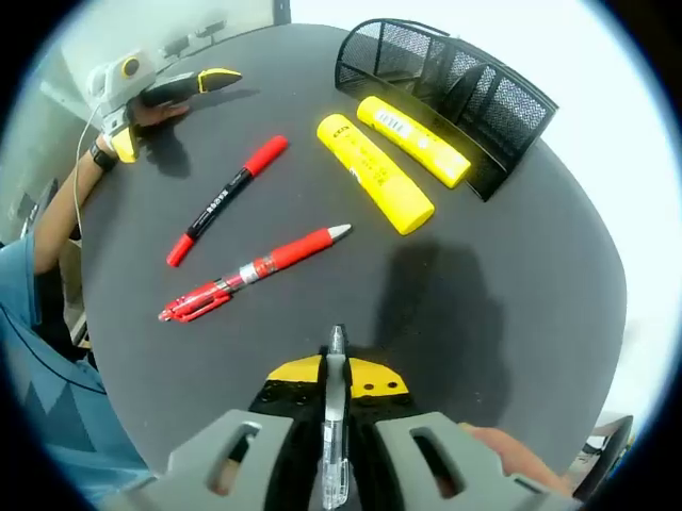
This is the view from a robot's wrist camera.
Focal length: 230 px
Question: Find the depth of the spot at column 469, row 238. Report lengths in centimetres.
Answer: about 15.2 centimetres

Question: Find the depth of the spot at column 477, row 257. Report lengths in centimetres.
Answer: about 14.7 centimetres

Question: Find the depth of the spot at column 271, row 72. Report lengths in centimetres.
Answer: about 24.4 centimetres

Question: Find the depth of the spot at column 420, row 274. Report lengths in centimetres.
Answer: about 14.0 centimetres

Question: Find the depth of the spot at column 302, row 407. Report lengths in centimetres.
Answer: about 6.2 centimetres

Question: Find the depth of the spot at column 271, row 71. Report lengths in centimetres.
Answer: about 24.5 centimetres

